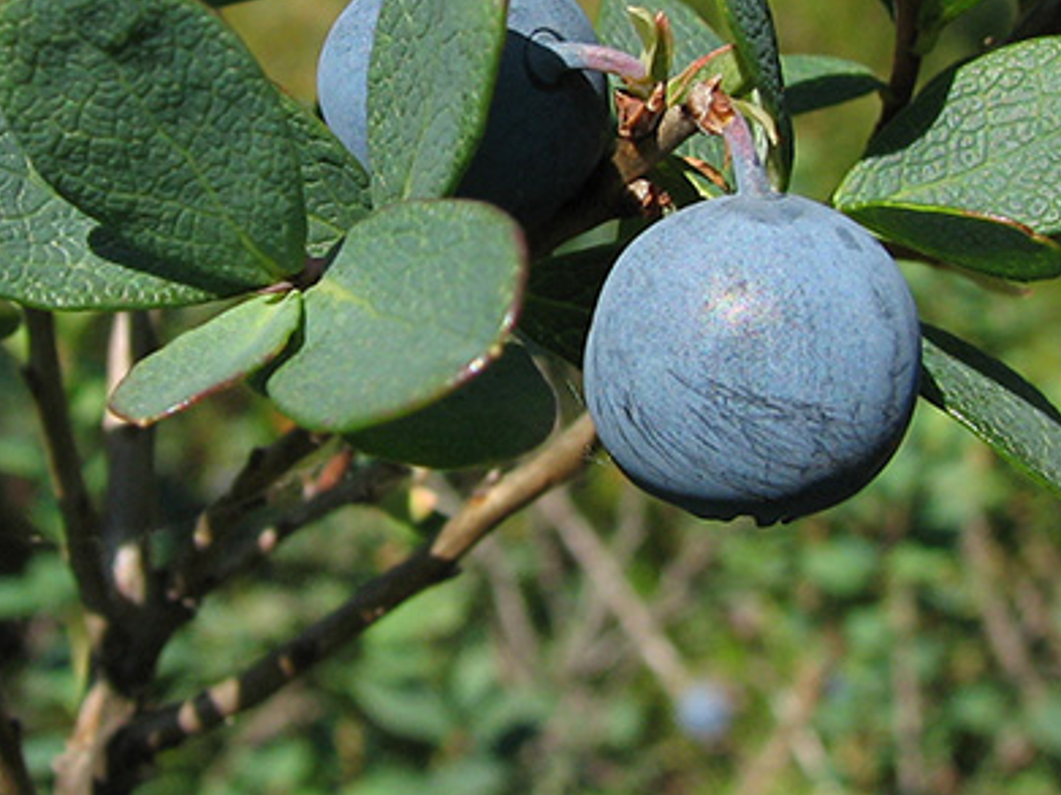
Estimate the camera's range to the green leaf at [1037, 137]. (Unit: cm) 7.3 cm
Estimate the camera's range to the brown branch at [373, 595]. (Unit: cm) 9.2 cm
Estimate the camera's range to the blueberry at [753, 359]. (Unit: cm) 6.7 cm
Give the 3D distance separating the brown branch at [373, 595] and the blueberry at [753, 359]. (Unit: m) 0.028 m
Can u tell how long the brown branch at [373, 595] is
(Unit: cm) 2.0 cm
